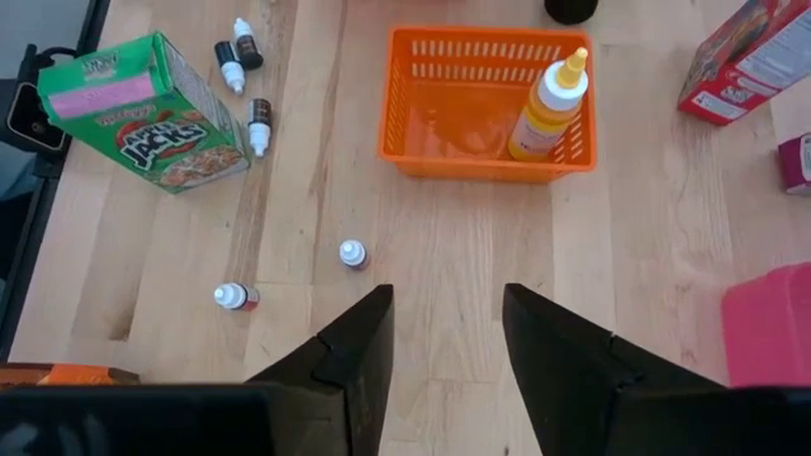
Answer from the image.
claw alignment to the green cereal box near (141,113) ... Left by 17.2 cm / up by 3.6 cm.
measured fingertip distance to the yellow squeeze bottle ... 19.6 cm.
Up or down in image to aim the fingers at the orange basket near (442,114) ... Up.
end effector approach offset of the green cereal box ... 16.0 cm.
